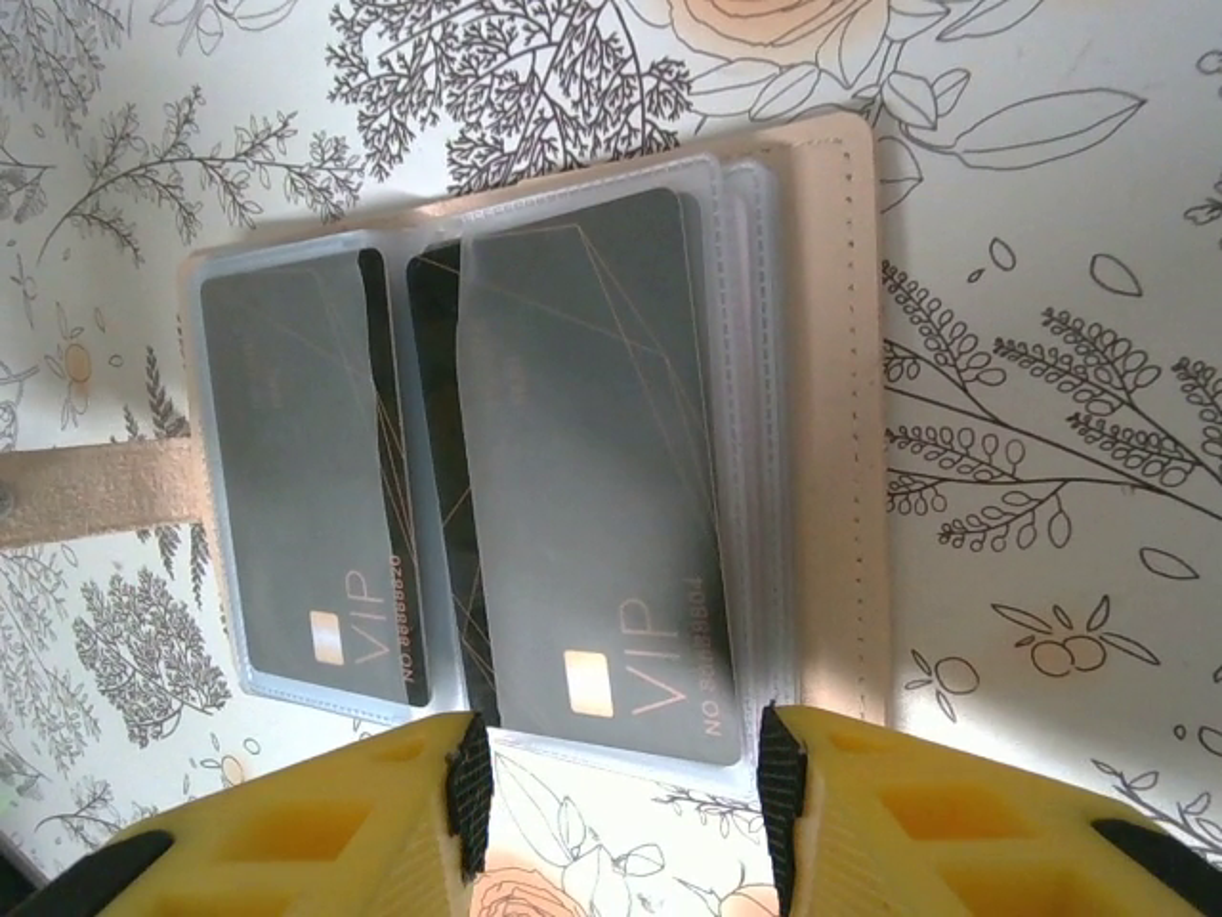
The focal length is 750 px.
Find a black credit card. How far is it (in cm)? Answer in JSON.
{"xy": [579, 319], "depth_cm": 11.6}
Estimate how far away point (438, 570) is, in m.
0.141
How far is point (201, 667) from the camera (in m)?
0.201
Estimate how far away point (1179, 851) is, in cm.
5.8
